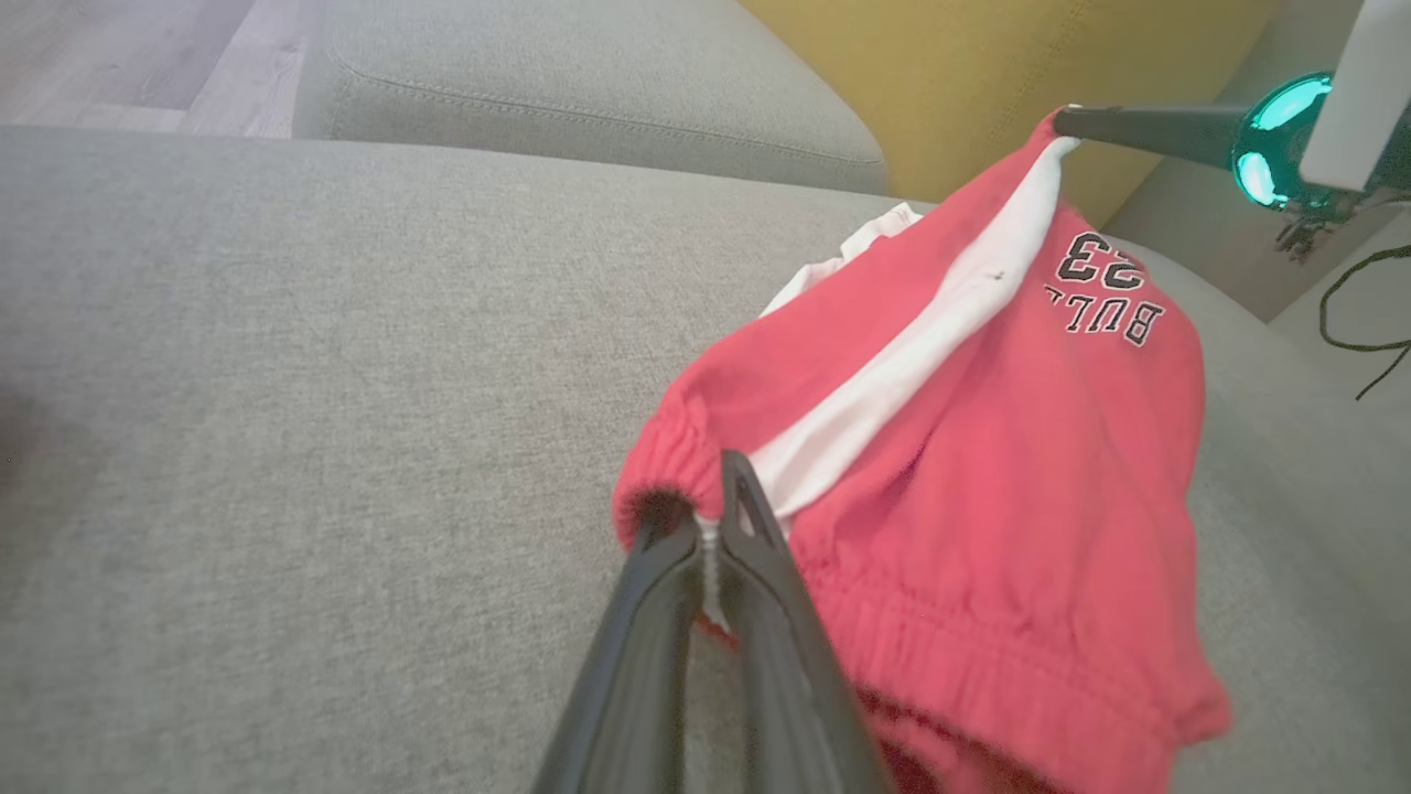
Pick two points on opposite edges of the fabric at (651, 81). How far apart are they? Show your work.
True size ~ 50.3 cm
Edges: (311, 48), (840, 100)
Size in pixels = sqrt((840 - 311)**2 + (100 - 48)**2) = 532 px
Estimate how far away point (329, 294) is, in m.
0.17
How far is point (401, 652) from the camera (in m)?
0.11
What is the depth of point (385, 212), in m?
0.21
